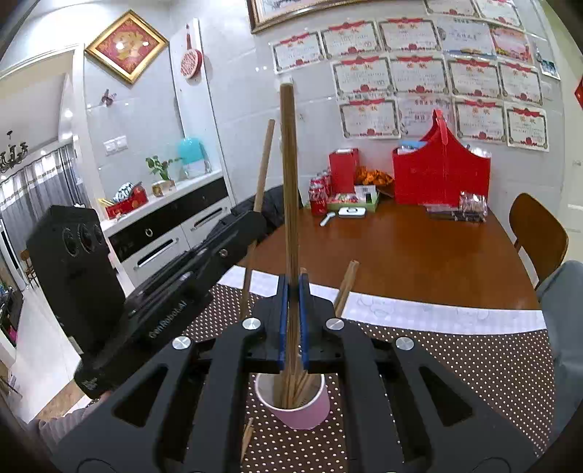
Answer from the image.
The wooden table located at (400, 250) appears at a camera distance of 553 mm.
The brown white-dotted placemat located at (455, 360) sits 242 mm from the camera.
Checking the surface at (295, 75) against the pink round cup located at (298, 412), the farther from the camera turns out to be the surface at (295, 75).
In the depth comparison of the surface at (172, 188) and the surface at (238, 245), the closer one is the surface at (238, 245).
The range from the camera to the surface at (308, 159) is 1133 mm.
The estimated distance from the surface at (308, 159) to the brown white-dotted placemat located at (455, 360) is 1067 mm.
The estimated depth of the surface at (175, 78) from the camera is 1232 mm.
